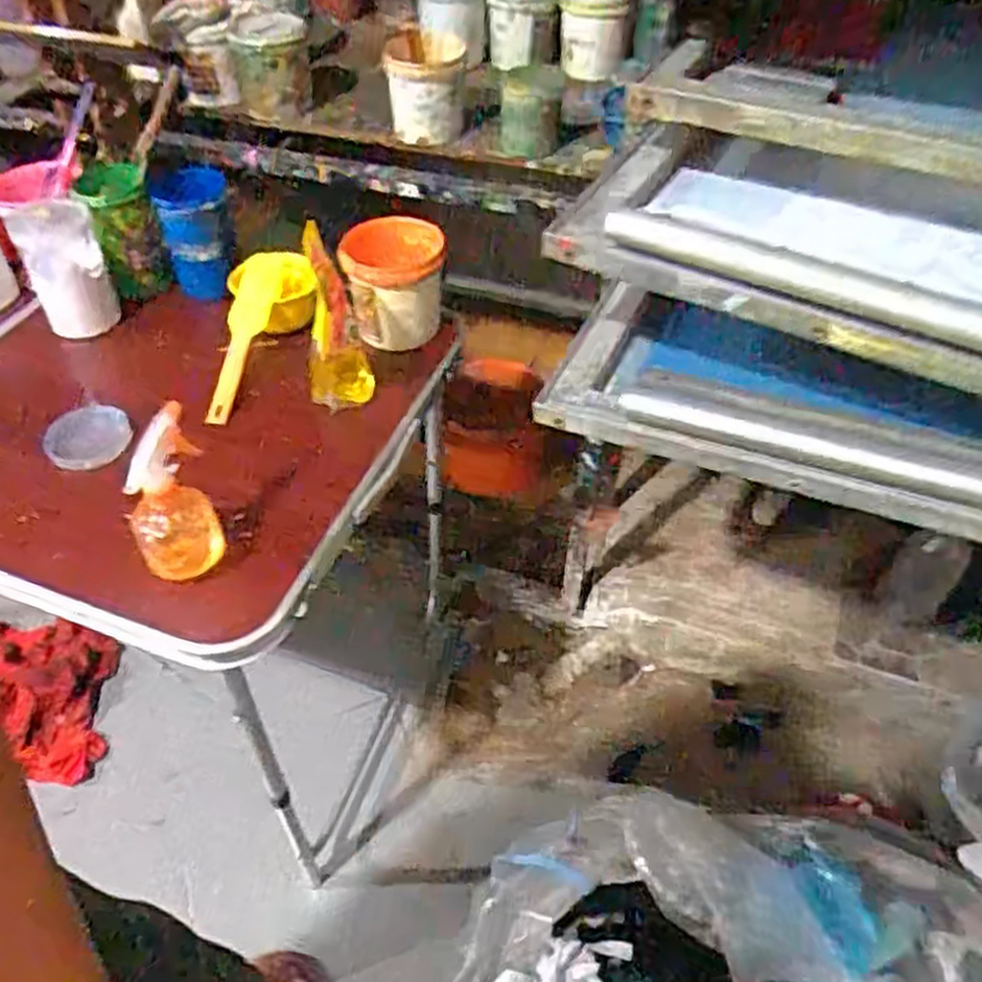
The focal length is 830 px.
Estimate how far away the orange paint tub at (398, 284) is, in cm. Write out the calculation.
Edge pixels: (391, 215), (391, 352)
True size ≈ 17.6 cm
Apparent size = 352 − 215 = 137 px
Distance from the camera = focal length × true size ÷ apparent size = 830 × 17.6 ÷ 137 = 106.6 cm
